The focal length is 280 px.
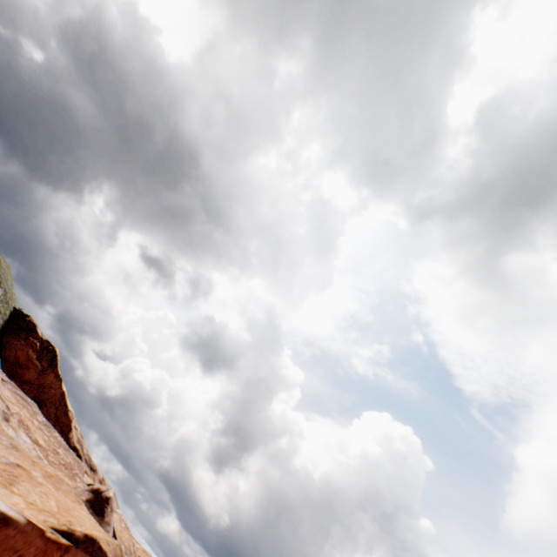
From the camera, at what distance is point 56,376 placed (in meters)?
46.1

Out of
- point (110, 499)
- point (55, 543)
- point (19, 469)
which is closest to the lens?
point (55, 543)

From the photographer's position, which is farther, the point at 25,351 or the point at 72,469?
the point at 25,351

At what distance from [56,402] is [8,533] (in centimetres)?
4880

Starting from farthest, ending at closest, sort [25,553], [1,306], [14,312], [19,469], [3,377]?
[14,312], [1,306], [3,377], [19,469], [25,553]

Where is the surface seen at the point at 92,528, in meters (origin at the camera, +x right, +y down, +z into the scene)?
(-7.53, 10.14, 11.28)

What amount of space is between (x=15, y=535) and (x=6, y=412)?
13.0 meters

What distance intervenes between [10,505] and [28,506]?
105cm

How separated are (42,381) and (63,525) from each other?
46.7m

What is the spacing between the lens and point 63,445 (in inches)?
1273

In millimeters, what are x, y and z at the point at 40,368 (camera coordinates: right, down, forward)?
(-38755, 14666, 45344)

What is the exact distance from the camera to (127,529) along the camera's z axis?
32.7 meters

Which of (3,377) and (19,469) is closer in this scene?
(19,469)

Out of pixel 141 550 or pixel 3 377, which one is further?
pixel 141 550

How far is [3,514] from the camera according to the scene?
26.2ft

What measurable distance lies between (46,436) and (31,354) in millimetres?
22018

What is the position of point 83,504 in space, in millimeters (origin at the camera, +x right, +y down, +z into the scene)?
(-9745, 11264, 13891)

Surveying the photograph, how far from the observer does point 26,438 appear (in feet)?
58.9

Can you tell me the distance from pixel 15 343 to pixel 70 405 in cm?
1333

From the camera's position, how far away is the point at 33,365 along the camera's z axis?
44.8m

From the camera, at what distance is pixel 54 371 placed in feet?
152

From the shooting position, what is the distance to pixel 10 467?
1073 cm

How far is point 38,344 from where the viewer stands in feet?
155
